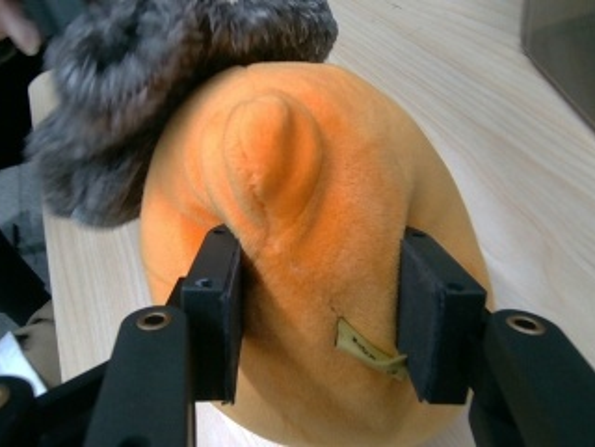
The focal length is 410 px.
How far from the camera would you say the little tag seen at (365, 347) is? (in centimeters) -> 8.8
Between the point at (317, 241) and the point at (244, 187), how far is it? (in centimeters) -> 1.9
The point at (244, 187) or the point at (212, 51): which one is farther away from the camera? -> point at (212, 51)
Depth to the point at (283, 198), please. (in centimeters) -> 8.4
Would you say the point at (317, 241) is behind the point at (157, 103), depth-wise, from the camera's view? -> No
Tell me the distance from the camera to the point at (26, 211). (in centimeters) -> 137.1
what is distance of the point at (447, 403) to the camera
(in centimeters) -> 7.9
